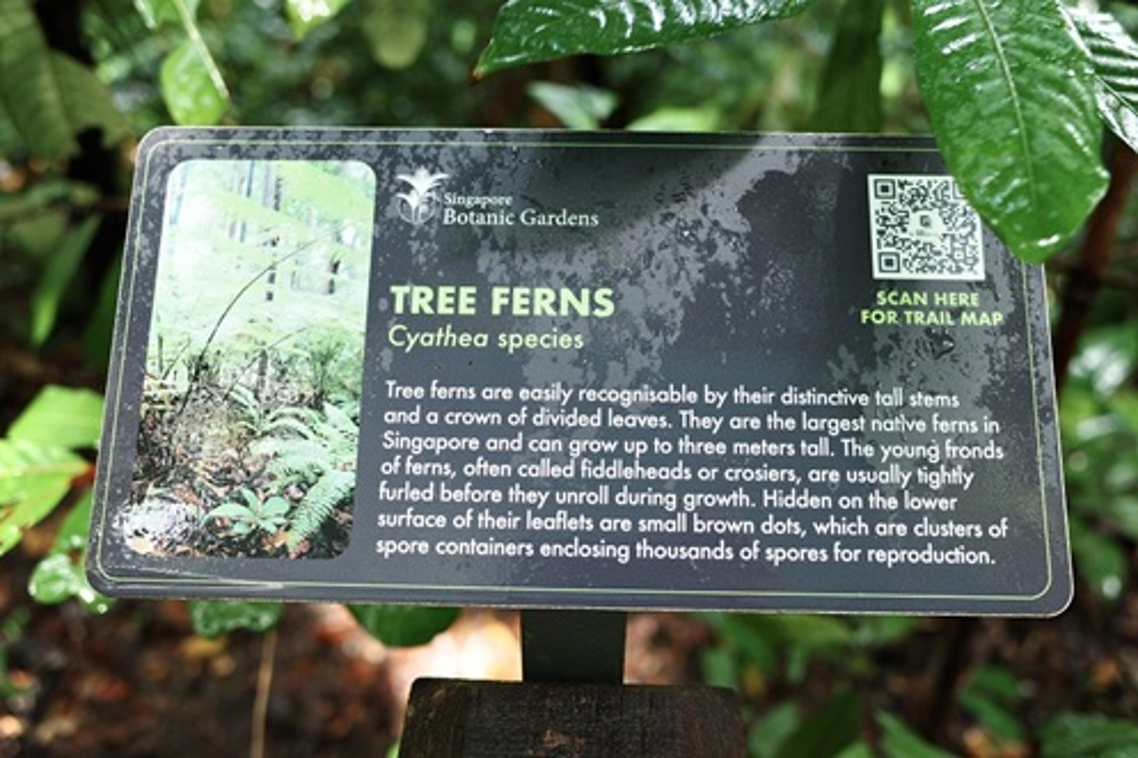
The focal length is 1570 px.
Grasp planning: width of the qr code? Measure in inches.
Edge to edge, the qr code spans 1.4 inches.
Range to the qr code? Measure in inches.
Looking through the camera, the qr code is about 19.3 inches away.
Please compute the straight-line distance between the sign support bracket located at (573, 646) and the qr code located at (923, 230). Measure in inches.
The estimated distance from the qr code located at (923, 230) to the sign support bracket located at (573, 646) is 6.9 inches.
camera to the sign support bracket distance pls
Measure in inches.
Measured from the camera, the sign support bracket is 20.2 inches away.
